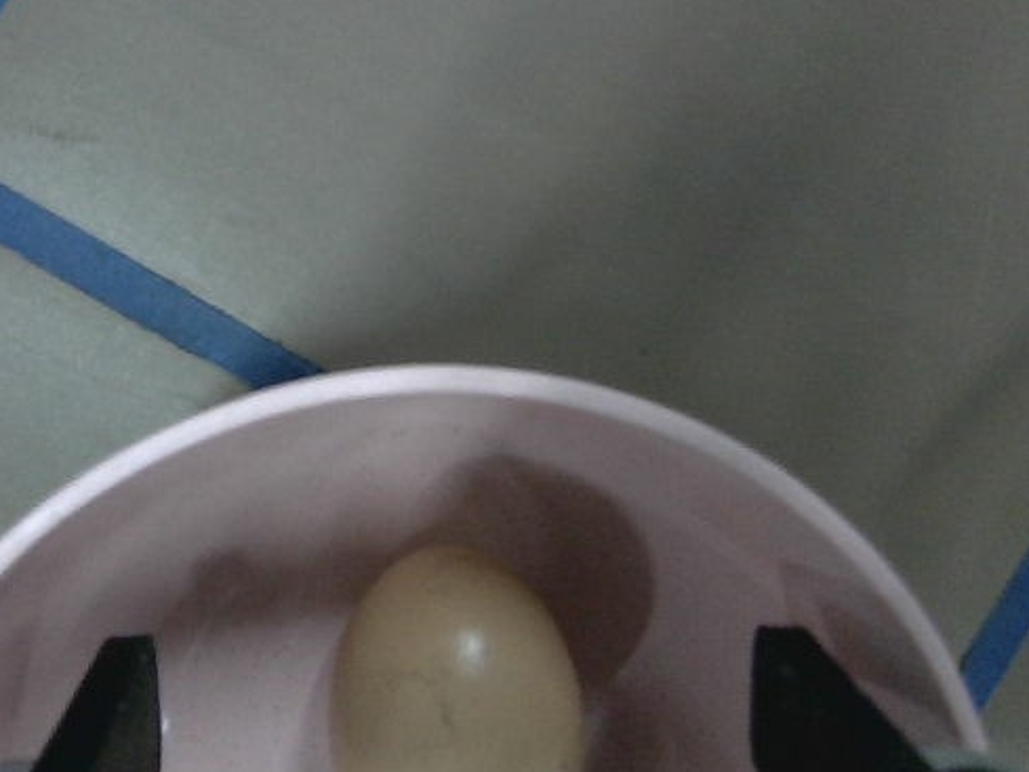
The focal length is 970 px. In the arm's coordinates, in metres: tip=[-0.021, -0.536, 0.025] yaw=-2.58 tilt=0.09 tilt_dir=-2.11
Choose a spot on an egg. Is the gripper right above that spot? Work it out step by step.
Egg: at (457, 714)
Where the gripper would land: (447, 657)
Gap right in the image ≈ 0.000 m
Gap up in the image ≈ -0.005 m
Image right, in the arm's axes = (cos(yaw), sin(yaw)) = (cos(-2.58), sin(-2.58)) = (-0.846, -0.533)
Image up, in the arm's axes = (-sin(yaw), cos(yaw)) = (0.533, -0.846)
Move = gap right · image right + gap up · image up = 0.000 · (-0.846, -0.533) + (-0.005) · (0.533, -0.846) = (-0.003, 0.004) m
Goal = tip + move = (-0.021, -0.536) + (-0.003, 0.004) = (-0.024, -0.532) m
Length of the move = √((-0.003)² + 0.004²) = 0.005 m
Lined up (within 0.02 m)? 0.005 < 0.02, so yes
